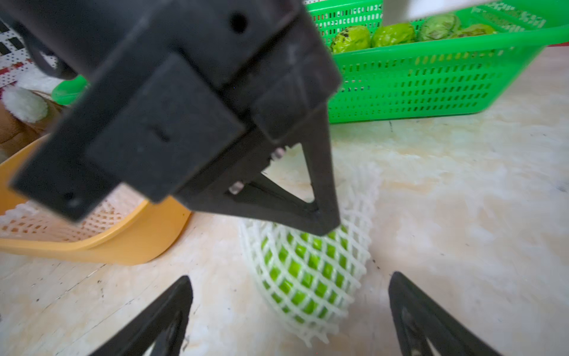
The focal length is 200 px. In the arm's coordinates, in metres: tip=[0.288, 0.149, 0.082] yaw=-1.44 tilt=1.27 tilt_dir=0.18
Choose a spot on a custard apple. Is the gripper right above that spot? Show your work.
Custard apple: at (295, 296)
Going straight down, the gripper lands at: (295, 307)
Offset right in the image ~ 0.001 m
Offset up in the image ~ 0.005 m
Image right, in the arm's axes = (cos(yaw), sin(yaw)) = (cos(-1.44), sin(-1.44)) = (0.130, -0.991)
Image up, in the arm's axes = (-sin(yaw), cos(yaw)) = (0.991, 0.130)
Move = offset right * image right + offset up * image up = 0.001 * (0.130, -0.991) + 0.005 * (0.991, 0.130) = (0.005, 0.000) m
Target = tip + move = (0.288, 0.149) + (0.005, 0.000) = (0.293, 0.149) m
Length of the move = sqrt(0.005**2 + 0.000**2) = 0.005 m
Lined up (within 0.02 m)? 0.005 < 0.02, so yes
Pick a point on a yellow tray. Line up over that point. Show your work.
Yellow tray: at (138, 243)
Going straight down, the gripper lands at: (295, 307)
Offset right in the image ~ -0.133 m
Offset up in the image ~ 0.048 m
Image right, in the arm's axes = (cos(yaw), sin(yaw)) = (cos(-1.44), sin(-1.44)) = (0.130, -0.991)
Image up, in the arm's axes = (-sin(yaw), cos(yaw)) = (0.991, 0.130)
Move = offset right * image right + offset up * image up = -0.133 * (0.130, -0.991) + 0.048 * (0.991, 0.130) = (0.030, 0.138) m
Target = tip + move = (0.288, 0.149) + (0.030, 0.138) = (0.318, 0.287) m
Length of the move = sqrt(0.030**2 + 0.138**2) = 0.141 m
Lined up already (within 0.02 m)? 0.141 >= 0.02, so no
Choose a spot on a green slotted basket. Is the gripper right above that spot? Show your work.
Green slotted basket: at (431, 77)
Going straight down, the gripper lands at: (295, 307)
Offset right in the image ~ 0.158 m
Offset up in the image ~ 0.194 m
Image right, in the arm's axes = (cos(yaw), sin(yaw)) = (cos(-1.44), sin(-1.44)) = (0.130, -0.991)
Image up, in the arm's axes = (-sin(yaw), cos(yaw)) = (0.991, 0.130)
Move = offset right * image right + offset up * image up = 0.158 * (0.130, -0.991) + 0.194 * (0.991, 0.130) = (0.213, -0.131) m
Target = tip + move = (0.288, 0.149) + (0.213, -0.131) = (0.501, 0.018) m
Length of the move = sqrt(0.213**2 + (-0.131)**2) = 0.250 m
Lined up (within 0.02 m)? 0.250 >= 0.02, so no
